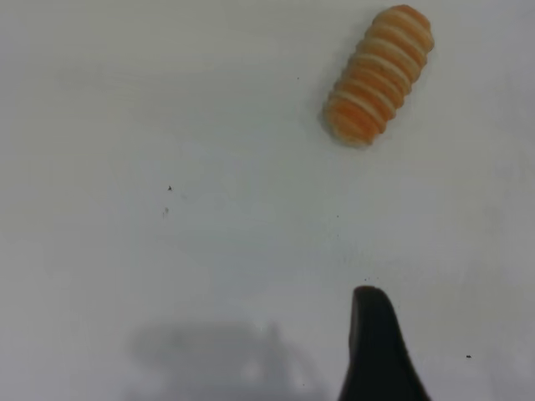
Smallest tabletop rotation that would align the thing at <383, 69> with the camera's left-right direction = 60 degrees
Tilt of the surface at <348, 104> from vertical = 73 degrees
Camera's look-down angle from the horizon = 74 degrees
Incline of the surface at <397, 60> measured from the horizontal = 15 degrees
